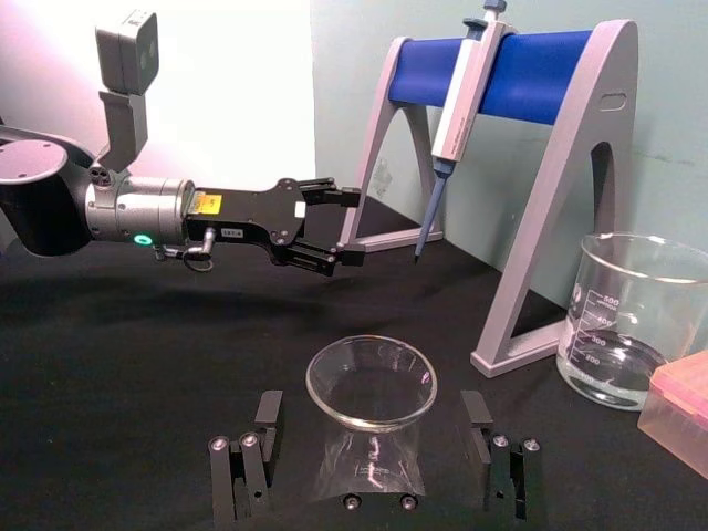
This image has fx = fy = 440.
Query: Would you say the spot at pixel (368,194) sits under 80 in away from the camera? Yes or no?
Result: Yes.
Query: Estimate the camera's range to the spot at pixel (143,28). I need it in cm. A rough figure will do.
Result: 26 cm.
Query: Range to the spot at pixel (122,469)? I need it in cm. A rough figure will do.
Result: 28 cm.
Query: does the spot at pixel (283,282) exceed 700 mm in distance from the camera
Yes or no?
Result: No.
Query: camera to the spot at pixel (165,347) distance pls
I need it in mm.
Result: 399 mm.
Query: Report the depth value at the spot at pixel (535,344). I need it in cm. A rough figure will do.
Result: 39 cm.
